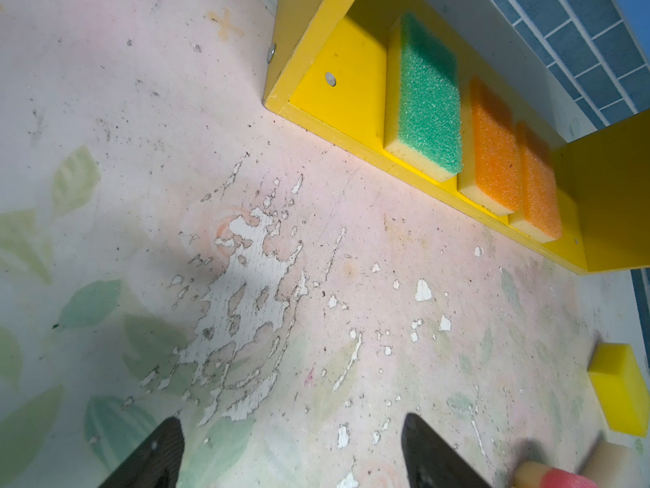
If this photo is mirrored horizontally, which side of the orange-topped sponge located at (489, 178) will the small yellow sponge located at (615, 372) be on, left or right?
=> Left.
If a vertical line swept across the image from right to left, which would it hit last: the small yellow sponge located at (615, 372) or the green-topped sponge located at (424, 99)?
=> The green-topped sponge.
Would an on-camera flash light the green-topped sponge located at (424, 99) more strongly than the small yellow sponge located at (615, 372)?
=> Yes.
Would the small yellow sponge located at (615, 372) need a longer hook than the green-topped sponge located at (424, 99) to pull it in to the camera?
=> Yes.
